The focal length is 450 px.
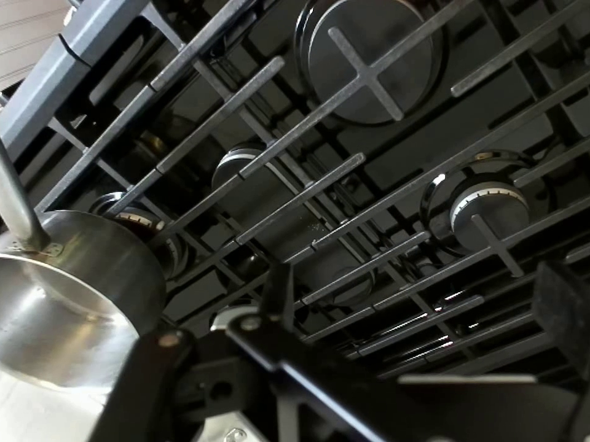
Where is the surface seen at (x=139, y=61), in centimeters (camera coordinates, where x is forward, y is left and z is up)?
(41.3, 13.6, 14.1)

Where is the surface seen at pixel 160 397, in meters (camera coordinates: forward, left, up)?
(0.091, 0.026, -0.035)

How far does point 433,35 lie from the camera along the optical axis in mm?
358

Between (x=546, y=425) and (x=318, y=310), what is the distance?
18.04 inches

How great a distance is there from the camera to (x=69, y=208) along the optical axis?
50.1 centimetres

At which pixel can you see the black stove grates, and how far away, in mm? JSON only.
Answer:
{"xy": [314, 178], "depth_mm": 423}

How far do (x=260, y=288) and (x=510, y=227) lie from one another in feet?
0.889

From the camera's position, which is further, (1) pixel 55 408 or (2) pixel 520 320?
(1) pixel 55 408

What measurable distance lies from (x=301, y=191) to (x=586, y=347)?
1.029 feet

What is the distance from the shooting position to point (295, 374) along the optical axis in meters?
0.089

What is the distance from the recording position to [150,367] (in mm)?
100

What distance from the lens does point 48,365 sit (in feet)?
1.596

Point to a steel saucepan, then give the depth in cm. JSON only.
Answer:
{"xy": [111, 264], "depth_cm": 42.9}

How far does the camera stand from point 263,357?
0.332 feet

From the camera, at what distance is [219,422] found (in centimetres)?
50.7

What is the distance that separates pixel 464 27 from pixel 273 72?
0.160 m

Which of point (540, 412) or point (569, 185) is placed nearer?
point (540, 412)

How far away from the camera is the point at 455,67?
14.94 inches

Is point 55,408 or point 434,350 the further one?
point 55,408
